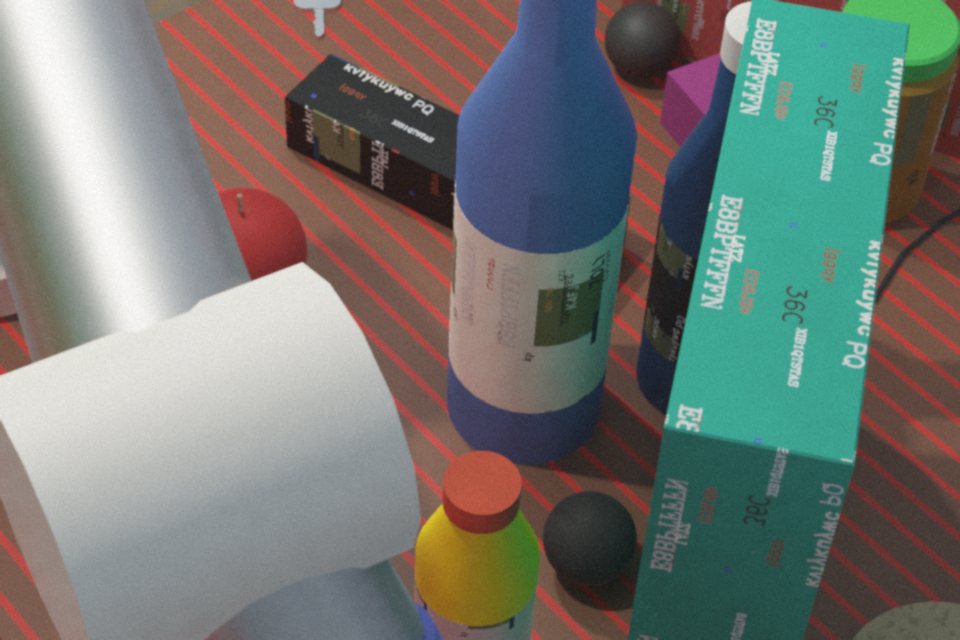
The ball located at (642, 39) further away than the bottle located at (479, 554)?
=> Yes
Guess how far the spot at (83, 495) is from the lens. Measure in cm.
=> Looks like 46.9 cm.
Depth to the spot at (305, 130), please. Measure in cm.
=> Approximately 109.0 cm.
The spot at (924, 607) or the spot at (207, 347), farther from camera?
=> The spot at (924, 607), by depth.
I'd like the distance from the camera to the spot at (900, 27). Measure in cm.
=> That's 77.8 cm.
Depth of the spot at (528, 19) from the viewer, in cm?
=> 80.1 cm from the camera.
